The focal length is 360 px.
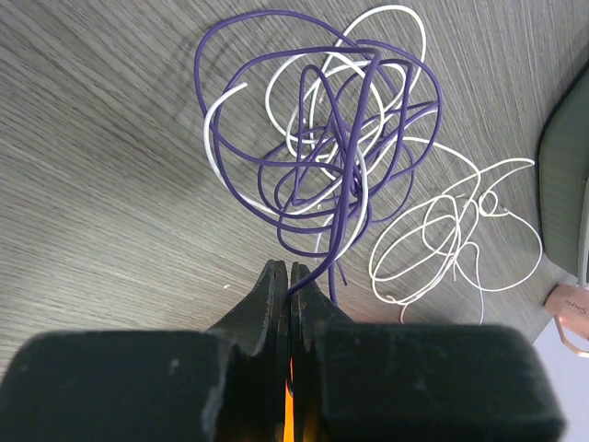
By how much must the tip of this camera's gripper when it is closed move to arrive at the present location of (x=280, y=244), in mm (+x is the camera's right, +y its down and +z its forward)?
(-6, -5, 68)

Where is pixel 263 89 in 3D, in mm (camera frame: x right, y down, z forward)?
(-15, -62, 168)

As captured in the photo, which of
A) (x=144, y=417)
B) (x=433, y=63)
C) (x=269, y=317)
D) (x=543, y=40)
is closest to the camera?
(x=144, y=417)

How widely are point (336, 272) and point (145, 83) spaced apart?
0.572ft

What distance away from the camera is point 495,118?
296mm

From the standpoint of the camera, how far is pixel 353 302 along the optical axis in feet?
0.959

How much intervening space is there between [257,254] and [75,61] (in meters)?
0.126

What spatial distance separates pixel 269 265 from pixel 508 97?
271 mm

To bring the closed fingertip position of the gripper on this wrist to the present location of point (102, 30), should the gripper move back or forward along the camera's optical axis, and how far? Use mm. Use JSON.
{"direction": "back", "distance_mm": 25}

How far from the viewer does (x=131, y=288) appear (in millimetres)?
173

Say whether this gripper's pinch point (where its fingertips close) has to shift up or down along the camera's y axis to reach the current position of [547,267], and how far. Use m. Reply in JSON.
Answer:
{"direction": "down", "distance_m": 0.055}

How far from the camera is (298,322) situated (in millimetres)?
82

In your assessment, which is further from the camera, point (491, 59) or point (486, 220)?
point (486, 220)

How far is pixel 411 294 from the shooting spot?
0.346m

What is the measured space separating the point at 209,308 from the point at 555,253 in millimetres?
495

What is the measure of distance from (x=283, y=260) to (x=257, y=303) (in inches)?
5.12

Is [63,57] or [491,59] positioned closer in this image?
[63,57]

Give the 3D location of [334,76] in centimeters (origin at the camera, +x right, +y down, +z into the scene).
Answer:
(2.0, -7.6, 18.8)

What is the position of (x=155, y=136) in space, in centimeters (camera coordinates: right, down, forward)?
(-5.8, -3.6, 14.9)

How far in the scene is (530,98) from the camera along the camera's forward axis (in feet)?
1.034

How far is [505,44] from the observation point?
10.25 inches

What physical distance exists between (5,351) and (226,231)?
0.108 m

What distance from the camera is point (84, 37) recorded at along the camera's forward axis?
12.2 centimetres

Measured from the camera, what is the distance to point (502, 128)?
30.9 cm

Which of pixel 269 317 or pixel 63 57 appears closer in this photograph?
pixel 269 317

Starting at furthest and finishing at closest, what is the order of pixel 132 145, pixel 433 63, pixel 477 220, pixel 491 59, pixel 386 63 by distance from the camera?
1. pixel 477 220
2. pixel 491 59
3. pixel 433 63
4. pixel 386 63
5. pixel 132 145

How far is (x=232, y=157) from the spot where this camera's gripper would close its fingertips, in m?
0.062
